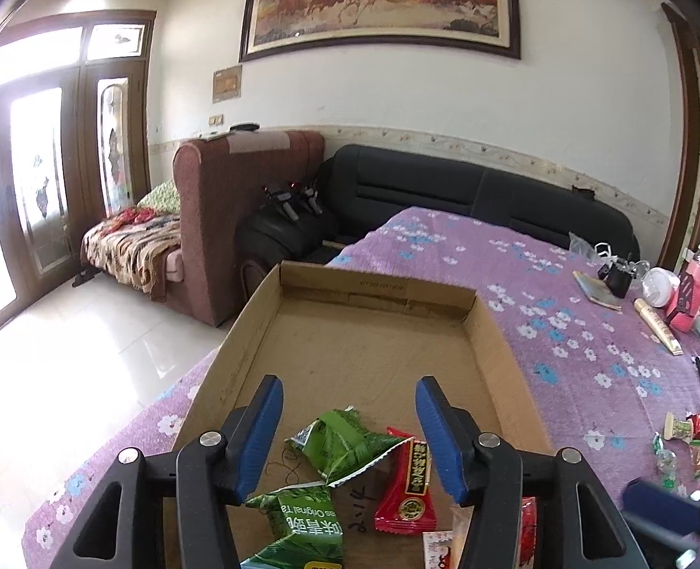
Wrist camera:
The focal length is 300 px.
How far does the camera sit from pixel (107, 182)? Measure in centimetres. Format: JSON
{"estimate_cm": 201}
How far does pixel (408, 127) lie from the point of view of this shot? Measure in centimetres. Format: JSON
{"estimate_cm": 156}
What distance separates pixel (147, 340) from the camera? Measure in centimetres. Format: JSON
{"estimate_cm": 126}
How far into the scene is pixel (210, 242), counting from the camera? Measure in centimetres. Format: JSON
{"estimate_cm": 116}
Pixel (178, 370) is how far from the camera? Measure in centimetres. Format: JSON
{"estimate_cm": 113}
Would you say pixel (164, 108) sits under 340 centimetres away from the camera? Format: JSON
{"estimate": true}
